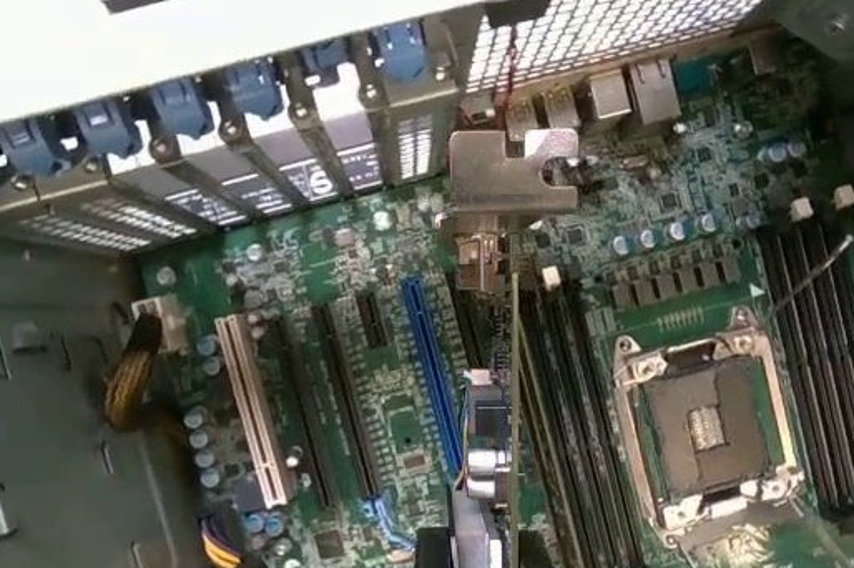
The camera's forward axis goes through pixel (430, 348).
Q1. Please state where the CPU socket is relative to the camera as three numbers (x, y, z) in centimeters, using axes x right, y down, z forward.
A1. (12.8, 4.8, 29.9)

